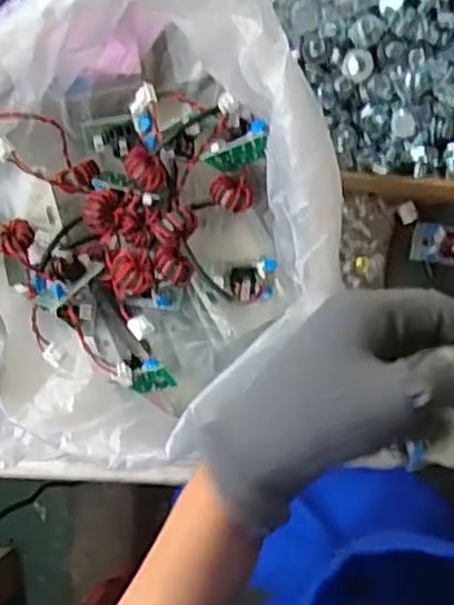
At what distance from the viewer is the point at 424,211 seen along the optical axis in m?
0.528

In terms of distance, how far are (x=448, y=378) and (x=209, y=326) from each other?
8.68 inches

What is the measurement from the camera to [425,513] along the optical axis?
382 millimetres

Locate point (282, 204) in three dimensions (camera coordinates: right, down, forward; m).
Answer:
(0.031, -0.056, 0.423)

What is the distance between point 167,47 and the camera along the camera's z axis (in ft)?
1.646

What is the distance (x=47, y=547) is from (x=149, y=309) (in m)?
0.994

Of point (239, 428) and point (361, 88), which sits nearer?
point (239, 428)

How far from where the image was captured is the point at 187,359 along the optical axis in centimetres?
50.7

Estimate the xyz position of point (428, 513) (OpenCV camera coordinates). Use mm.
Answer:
(108, 114, 381)

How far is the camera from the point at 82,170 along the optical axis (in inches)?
19.61

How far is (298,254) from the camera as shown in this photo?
428mm

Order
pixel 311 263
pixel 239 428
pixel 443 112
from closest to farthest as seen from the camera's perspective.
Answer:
pixel 239 428
pixel 311 263
pixel 443 112

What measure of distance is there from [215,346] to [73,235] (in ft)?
0.436

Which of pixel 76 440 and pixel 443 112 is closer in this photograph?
pixel 76 440

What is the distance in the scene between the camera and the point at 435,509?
0.382m

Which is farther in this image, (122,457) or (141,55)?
(141,55)

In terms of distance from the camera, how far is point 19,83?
42.4 centimetres

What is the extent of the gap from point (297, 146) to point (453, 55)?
0.147m

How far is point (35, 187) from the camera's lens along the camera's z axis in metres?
0.521

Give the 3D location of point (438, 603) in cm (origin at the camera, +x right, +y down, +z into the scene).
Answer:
(8.2, 11.7, 27.1)

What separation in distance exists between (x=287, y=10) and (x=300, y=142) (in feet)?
0.452

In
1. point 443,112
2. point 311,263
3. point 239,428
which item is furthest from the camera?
point 443,112

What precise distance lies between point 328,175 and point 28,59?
186mm
